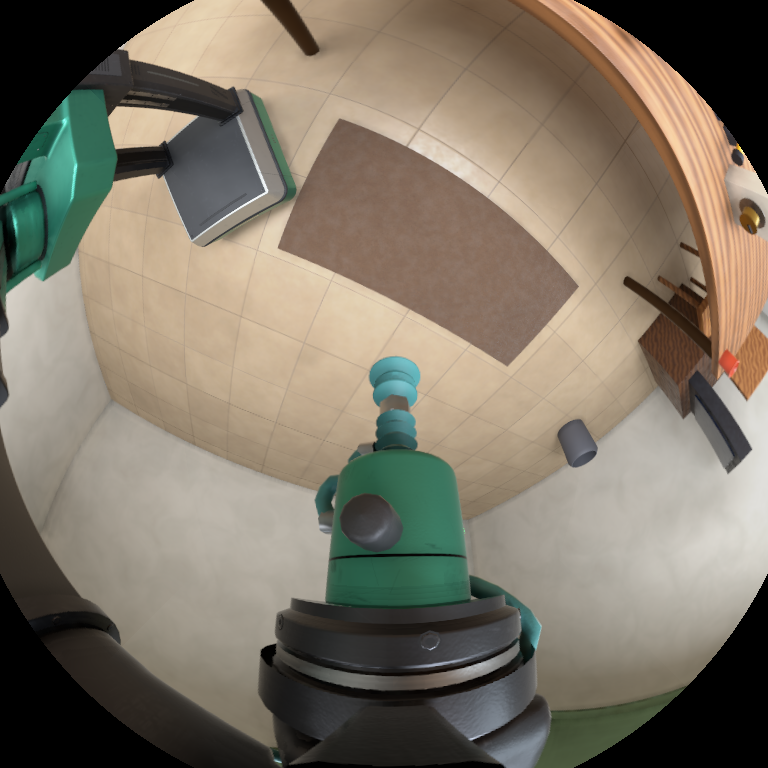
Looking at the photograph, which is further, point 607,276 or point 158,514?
point 158,514

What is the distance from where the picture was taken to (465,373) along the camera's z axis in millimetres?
1488

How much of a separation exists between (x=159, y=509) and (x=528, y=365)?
10.659 ft

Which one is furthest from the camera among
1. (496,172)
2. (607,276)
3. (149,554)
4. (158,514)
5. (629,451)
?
(629,451)

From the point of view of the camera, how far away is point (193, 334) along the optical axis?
4.268 feet

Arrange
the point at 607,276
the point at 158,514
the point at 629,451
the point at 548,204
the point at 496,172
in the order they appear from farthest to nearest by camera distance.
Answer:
1. the point at 629,451
2. the point at 158,514
3. the point at 607,276
4. the point at 548,204
5. the point at 496,172

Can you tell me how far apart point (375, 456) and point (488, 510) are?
3.748m

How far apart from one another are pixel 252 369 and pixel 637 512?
3383 millimetres

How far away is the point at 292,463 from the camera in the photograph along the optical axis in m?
2.234

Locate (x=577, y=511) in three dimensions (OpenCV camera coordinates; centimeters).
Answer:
(201.7, 132.9, 192.7)

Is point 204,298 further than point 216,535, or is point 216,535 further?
point 216,535

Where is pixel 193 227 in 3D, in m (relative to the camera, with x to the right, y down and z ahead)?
(-0.749, -0.615, 0.686)

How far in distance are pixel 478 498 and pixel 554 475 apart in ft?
3.148

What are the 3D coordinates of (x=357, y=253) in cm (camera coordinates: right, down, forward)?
(-11.6, -57.1, 102.8)

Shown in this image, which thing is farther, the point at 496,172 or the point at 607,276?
the point at 607,276

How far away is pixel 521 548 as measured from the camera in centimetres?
231.4

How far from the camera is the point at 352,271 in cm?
108.5

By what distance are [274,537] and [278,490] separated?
517 millimetres

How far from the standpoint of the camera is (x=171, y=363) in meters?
1.452

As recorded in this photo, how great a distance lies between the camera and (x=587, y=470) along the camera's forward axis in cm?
203.0

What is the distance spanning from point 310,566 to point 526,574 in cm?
236.8

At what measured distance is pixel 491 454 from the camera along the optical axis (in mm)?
2088

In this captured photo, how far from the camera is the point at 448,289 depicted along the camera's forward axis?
1133 millimetres
